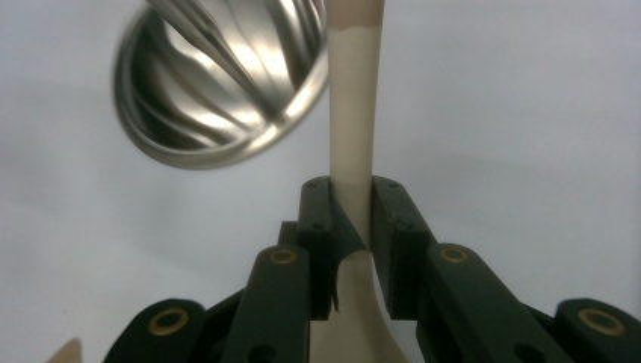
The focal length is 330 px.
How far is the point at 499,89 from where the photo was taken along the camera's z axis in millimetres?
145

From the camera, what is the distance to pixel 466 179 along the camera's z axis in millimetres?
143

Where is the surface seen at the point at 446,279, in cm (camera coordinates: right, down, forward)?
(2.5, 1.9, 6.4)

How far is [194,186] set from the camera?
0.596 ft

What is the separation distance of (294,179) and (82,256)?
14.1cm

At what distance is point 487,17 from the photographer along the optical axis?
152 millimetres

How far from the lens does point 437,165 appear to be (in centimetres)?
14.7

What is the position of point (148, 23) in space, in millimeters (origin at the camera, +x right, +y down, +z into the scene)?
(-104, -96, 199)

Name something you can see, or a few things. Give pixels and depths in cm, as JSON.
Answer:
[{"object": "beige slotted turner", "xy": [348, 106], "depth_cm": 9.3}]

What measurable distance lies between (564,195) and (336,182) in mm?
96

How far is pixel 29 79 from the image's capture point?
0.237m

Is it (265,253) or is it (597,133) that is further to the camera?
(597,133)

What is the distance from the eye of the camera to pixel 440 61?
154mm

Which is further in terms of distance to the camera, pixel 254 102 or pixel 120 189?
pixel 120 189

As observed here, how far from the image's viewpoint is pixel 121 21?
0.220m

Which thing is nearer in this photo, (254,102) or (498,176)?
(498,176)

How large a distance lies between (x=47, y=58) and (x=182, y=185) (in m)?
0.159

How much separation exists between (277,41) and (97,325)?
0.618 ft
